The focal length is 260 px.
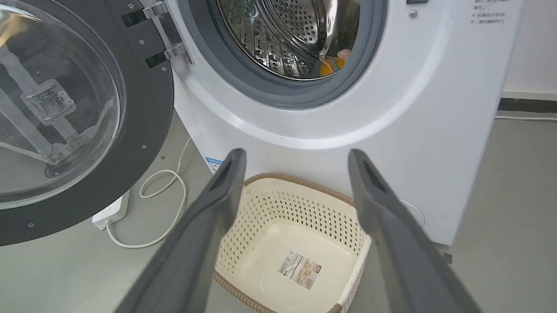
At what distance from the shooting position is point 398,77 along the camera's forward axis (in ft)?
1.090

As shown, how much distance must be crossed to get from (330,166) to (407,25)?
0.275 metres

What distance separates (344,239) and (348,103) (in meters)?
0.308

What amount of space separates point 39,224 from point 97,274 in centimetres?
33.9

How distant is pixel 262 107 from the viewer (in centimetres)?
50.3

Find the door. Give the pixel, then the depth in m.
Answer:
(139, 113), 0.467 m

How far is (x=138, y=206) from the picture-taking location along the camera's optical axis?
86.3 cm

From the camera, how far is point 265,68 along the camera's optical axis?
538mm

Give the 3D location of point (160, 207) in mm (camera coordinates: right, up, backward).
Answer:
(-370, -160, -833)

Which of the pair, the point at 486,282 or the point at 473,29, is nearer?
the point at 473,29

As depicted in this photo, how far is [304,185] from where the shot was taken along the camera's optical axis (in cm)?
54.9

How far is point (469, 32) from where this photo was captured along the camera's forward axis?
0.808 feet

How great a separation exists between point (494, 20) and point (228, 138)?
1.634 ft

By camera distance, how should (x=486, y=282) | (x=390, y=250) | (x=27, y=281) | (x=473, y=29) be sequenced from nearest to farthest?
(x=390, y=250)
(x=473, y=29)
(x=486, y=282)
(x=27, y=281)

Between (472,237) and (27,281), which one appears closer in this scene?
(472,237)

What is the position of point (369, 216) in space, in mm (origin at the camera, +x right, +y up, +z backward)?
(30, -20, -86)

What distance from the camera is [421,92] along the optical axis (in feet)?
1.027

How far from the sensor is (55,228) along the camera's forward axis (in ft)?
1.496
